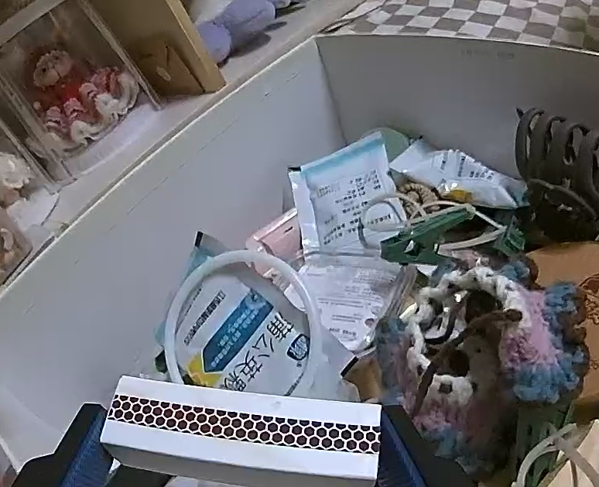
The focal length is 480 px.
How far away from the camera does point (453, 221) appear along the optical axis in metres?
0.230

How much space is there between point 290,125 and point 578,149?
19.1cm

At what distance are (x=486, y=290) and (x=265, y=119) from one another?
0.199 metres

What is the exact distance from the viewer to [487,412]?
0.485ft

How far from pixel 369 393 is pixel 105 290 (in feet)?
0.485

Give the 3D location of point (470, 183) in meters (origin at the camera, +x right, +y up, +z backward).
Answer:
(0.102, 0.037, -0.271)

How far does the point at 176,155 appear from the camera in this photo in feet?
0.849

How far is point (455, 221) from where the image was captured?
0.230 m

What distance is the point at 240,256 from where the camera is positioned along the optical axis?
0.735ft

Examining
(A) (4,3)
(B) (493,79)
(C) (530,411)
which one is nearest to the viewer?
(C) (530,411)

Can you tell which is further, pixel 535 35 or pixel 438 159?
pixel 535 35

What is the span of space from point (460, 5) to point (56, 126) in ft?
1.866

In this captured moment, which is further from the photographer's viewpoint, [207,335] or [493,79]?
[493,79]

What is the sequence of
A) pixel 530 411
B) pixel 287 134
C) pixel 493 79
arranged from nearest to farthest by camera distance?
1. pixel 530 411
2. pixel 493 79
3. pixel 287 134

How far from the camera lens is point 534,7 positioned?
543 mm

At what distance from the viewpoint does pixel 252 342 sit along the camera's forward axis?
8.45 inches

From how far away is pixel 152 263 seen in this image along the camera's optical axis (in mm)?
260

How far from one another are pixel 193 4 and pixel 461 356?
0.681 metres

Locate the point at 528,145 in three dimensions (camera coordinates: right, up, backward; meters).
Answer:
(0.124, 0.054, -0.234)

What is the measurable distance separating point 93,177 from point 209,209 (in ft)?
0.978

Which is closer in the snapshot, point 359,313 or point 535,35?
point 359,313

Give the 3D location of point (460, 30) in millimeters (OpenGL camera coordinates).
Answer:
(209, 272, -544)

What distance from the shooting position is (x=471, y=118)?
294 mm
